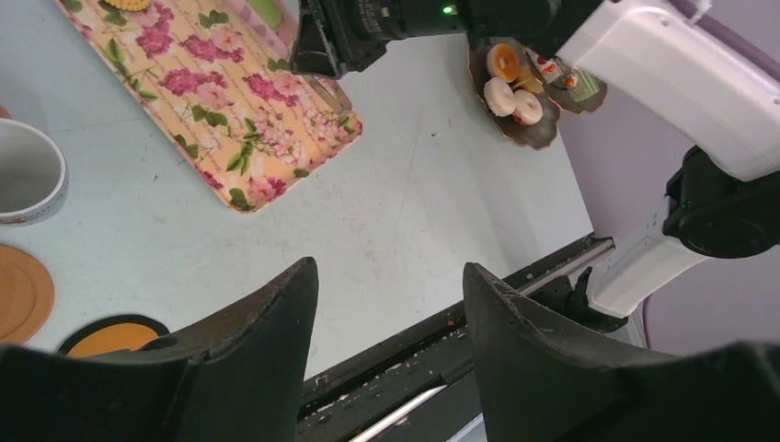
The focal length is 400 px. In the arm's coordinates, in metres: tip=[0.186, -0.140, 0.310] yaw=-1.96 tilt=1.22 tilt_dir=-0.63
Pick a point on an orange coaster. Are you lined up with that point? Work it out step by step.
Orange coaster: at (25, 278)
Going straight down, the gripper lands at: (223, 306)
Offset right in the image ≈ -0.153 m
Offset up in the image ≈ 0.018 m
Image right, in the arm's axes = (cos(yaw), sin(yaw)) = (cos(-1.96), sin(-1.96)) = (-0.379, -0.925)
Image up, in the arm's axes = (-sin(yaw), cos(yaw)) = (0.925, -0.379)
Move = offset right × image right + offset up × image up = -0.153 × (-0.379, -0.925) + 0.018 × (0.925, -0.379) = (0.075, 0.135) m
New position = tip + move = (0.186, -0.140) + (0.075, 0.135) = (0.261, -0.005) m
Length of the move = √(0.075² + 0.135²) = 0.154 m
Lined up (within 0.02 m)? 0.154 ≥ 0.02, so no
